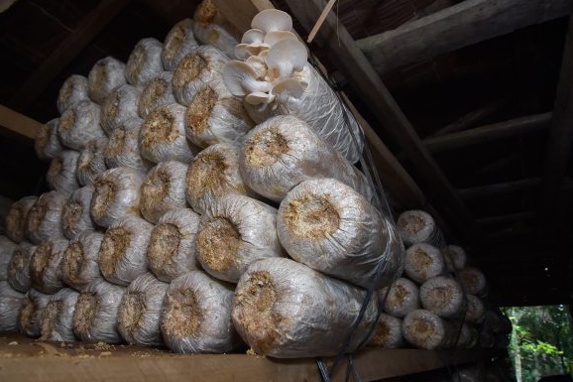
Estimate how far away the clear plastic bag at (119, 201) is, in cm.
70.9
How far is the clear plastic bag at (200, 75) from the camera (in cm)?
68.9
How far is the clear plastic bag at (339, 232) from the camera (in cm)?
48.4
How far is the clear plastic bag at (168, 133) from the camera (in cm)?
68.8
